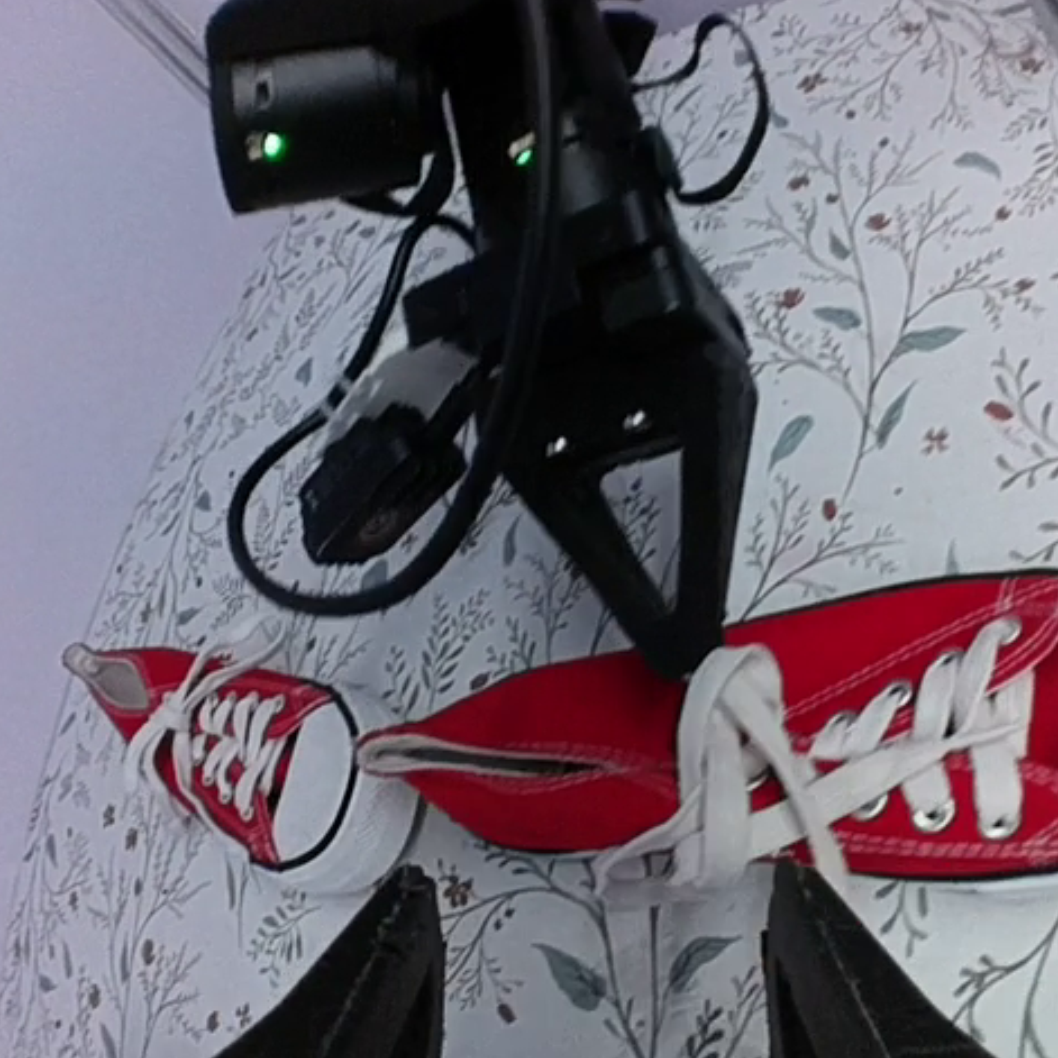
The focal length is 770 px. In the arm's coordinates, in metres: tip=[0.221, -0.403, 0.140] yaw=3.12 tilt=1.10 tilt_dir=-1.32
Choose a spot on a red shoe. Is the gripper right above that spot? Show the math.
Red shoe: at (1016, 728)
Where the gripper would land: (825, 926)
Gap right in the picture ≈ 0.060 m
Gap up in the picture ≈ 0.036 m
Picture right, in the arm's axes = (cos(yaw), sin(yaw)) = (cos(3.12), sin(3.12)) = (-1.000, 0.022)
Picture up, in the arm's axes = (-sin(yaw), cos(yaw)) = (-0.022, -1.000)
Move = gap right · picture right + gap up · picture up = 0.060 · (-1.000, 0.022) + 0.036 · (-0.022, -1.000) = (-0.061, -0.035) m
Target = tip + move = (0.221, -0.403) + (-0.061, -0.035) = (0.160, -0.438) m
Length of the move = √((-0.061)² + (-0.035)²) = 0.070 m
Lined up (within 0.02 m)? 0.070 ≥ 0.02, so no
